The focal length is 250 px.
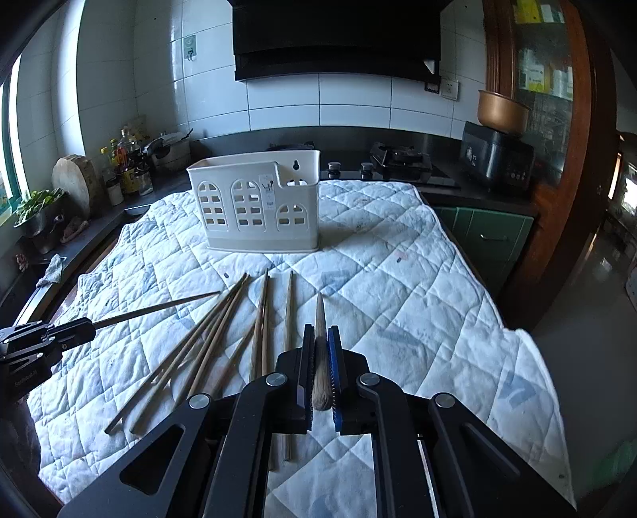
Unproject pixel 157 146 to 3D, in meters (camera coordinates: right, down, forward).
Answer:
(-0.672, -0.525, 0.773)

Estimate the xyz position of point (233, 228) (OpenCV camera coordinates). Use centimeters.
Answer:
(-13.1, -6.6, 36.3)

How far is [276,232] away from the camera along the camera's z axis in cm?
36.0

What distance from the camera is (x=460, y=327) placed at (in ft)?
0.84

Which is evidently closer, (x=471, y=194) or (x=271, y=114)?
(x=471, y=194)

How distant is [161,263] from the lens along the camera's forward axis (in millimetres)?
366

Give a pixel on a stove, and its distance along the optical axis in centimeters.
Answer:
(398,159), 81.3 centimeters

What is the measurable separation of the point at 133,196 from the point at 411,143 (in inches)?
50.31

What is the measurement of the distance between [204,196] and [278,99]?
89.3 cm

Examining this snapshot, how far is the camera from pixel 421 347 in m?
0.24

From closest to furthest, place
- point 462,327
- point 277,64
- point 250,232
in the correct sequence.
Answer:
point 462,327, point 250,232, point 277,64

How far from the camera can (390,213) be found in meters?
0.48

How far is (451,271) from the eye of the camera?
1.100 ft

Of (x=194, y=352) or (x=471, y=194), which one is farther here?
(x=471, y=194)

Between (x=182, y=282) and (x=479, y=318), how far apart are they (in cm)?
42.1

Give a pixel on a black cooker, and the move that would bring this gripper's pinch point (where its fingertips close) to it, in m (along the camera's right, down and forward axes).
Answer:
[497,159], offset (0.636, -0.431, 0.495)

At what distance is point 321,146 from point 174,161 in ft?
2.25

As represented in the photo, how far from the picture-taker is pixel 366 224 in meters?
0.44

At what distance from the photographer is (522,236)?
70.7 centimetres
